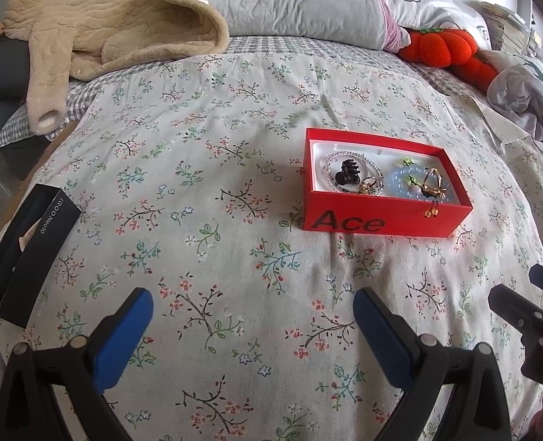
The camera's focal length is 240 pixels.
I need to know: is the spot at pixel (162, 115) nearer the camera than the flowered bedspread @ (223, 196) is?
no

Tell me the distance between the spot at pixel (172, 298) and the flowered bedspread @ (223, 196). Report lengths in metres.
It comes to 0.115 m.

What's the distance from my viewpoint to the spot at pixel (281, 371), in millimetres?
157 mm, roughly.

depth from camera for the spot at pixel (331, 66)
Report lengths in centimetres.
Roughly 41.4 cm from the viewpoint.

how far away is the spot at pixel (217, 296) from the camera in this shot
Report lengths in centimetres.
About 19.5 cm.

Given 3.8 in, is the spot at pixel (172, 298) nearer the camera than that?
no

